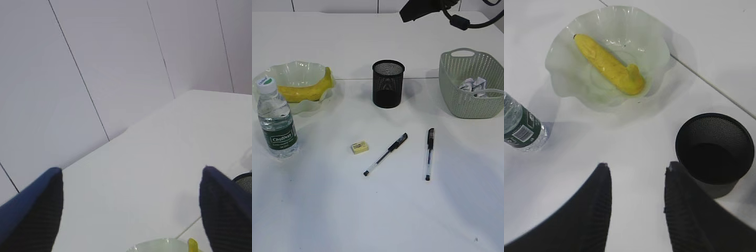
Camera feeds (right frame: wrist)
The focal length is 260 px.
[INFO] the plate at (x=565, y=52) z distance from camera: 454 millimetres
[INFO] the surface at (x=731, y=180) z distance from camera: 255 millimetres
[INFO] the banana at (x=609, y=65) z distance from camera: 428 millimetres
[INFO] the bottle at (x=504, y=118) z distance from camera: 348 millimetres
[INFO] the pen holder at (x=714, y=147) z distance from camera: 350 millimetres
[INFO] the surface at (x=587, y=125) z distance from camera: 434 millimetres
